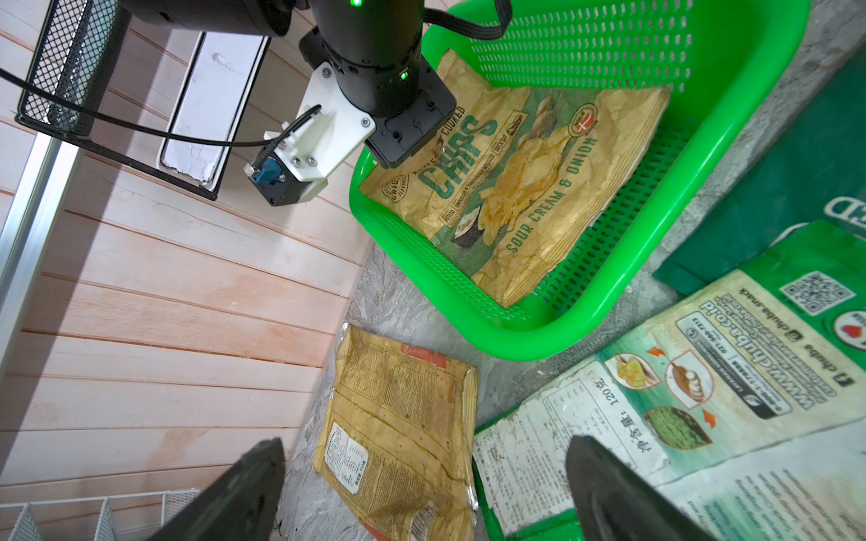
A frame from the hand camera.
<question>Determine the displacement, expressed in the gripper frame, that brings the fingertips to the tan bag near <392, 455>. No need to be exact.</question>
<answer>left: 39 mm, down: 249 mm and forward: 166 mm</answer>
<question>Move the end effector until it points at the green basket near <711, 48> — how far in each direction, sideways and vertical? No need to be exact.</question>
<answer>right: 183 mm and up: 122 mm</answer>
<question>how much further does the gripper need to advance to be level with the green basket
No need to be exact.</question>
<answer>172 mm</answer>
